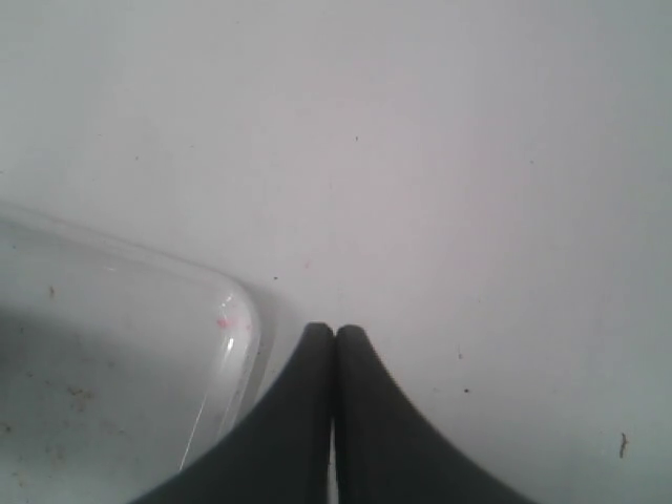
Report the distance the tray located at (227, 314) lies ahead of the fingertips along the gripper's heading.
13.8 centimeters

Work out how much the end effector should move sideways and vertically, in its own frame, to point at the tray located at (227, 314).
left: 5.4 centimeters / down: 6.5 centimeters

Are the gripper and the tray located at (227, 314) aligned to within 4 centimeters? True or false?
false

